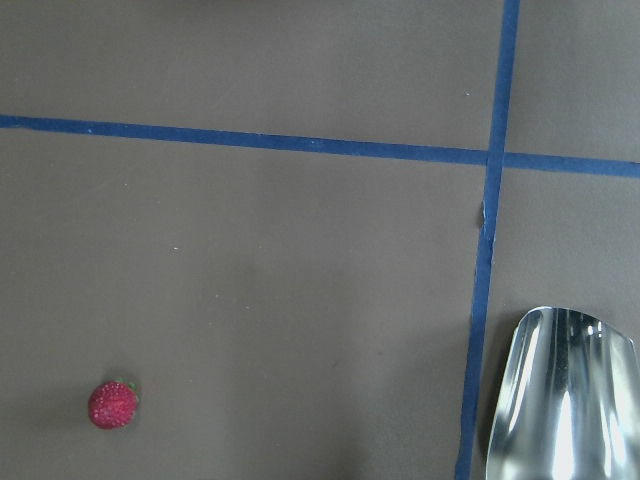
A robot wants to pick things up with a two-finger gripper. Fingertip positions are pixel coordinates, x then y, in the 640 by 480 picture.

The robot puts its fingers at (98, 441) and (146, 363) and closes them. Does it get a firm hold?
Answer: Yes

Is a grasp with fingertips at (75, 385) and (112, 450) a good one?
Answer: No

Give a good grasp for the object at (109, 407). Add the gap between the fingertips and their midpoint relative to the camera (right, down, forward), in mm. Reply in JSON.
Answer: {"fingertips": [[99, 368], [139, 432]], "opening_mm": 53, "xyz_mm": [-143, 115, 327]}

